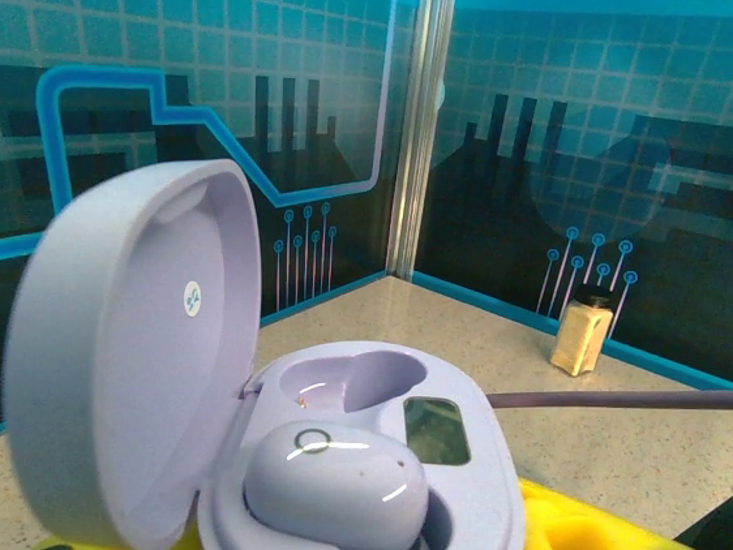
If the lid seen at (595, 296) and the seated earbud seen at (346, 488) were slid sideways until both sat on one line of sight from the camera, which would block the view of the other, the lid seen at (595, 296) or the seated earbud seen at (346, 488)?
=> the seated earbud
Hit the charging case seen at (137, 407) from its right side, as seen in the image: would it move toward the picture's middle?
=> no
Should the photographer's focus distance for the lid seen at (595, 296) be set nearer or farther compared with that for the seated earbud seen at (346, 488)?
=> farther
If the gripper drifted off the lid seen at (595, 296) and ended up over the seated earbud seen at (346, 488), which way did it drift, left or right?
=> left
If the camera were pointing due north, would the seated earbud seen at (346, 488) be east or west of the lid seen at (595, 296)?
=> west
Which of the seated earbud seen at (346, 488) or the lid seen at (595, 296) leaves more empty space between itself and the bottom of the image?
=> the lid
